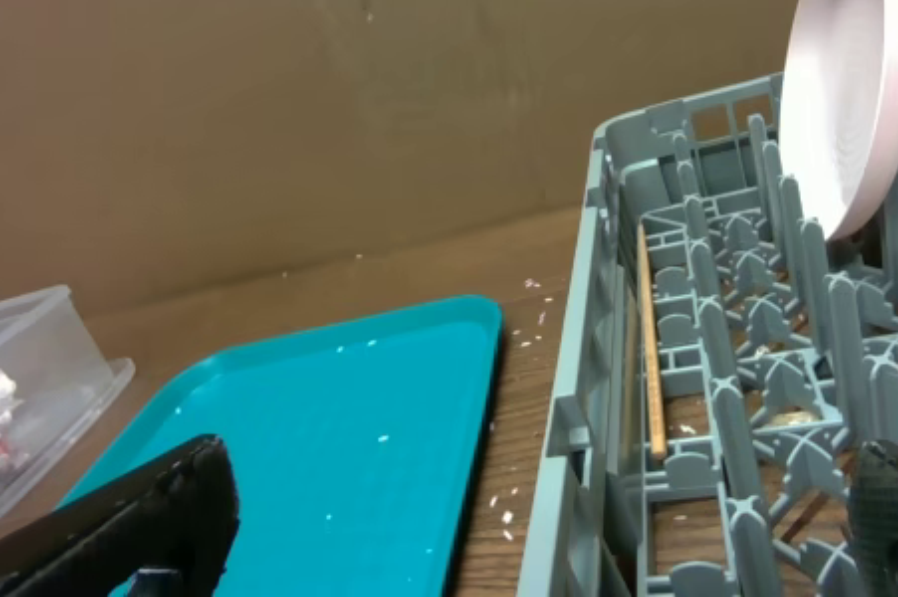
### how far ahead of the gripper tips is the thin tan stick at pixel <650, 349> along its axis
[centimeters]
23.7 cm

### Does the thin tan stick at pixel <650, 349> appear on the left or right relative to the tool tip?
right

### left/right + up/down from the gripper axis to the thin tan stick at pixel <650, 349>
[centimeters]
right 6.1 cm; down 14.1 cm

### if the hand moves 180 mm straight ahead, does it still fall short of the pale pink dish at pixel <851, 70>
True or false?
true

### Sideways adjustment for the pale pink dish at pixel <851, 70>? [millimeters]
right 189 mm

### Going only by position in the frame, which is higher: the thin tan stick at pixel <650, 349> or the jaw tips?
the thin tan stick at pixel <650, 349>

